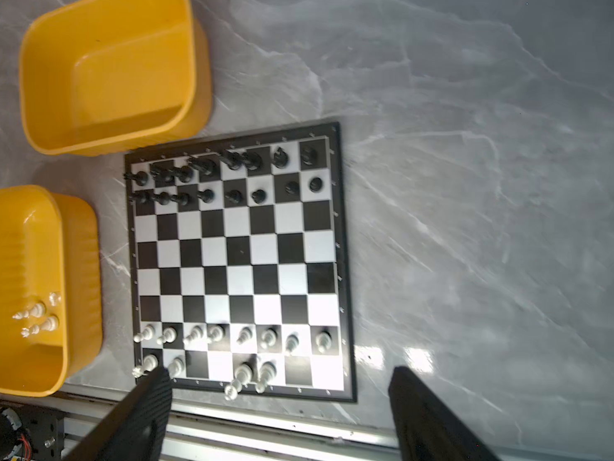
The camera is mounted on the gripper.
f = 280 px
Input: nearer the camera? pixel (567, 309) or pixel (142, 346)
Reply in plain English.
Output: It looks like pixel (567, 309) is nearer.
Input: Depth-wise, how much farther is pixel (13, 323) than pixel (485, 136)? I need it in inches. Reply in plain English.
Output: Looks like 2.8 inches.
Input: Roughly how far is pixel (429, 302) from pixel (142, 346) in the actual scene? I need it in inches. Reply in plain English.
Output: Somewhere around 13.8 inches.
